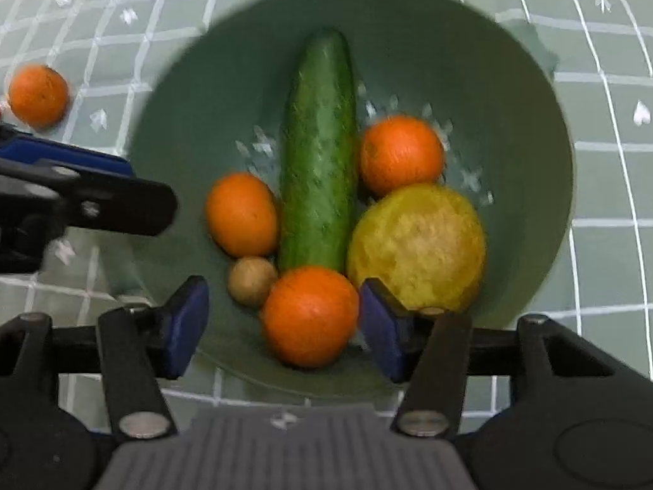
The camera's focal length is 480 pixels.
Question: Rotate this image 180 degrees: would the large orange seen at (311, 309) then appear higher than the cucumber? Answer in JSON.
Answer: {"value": "yes"}

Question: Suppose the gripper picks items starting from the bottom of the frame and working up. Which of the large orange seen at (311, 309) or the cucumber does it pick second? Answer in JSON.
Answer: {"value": "the cucumber"}

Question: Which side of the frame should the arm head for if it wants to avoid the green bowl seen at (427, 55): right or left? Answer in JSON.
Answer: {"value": "left"}

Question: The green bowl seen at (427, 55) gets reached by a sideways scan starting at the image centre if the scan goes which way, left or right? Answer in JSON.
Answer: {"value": "right"}

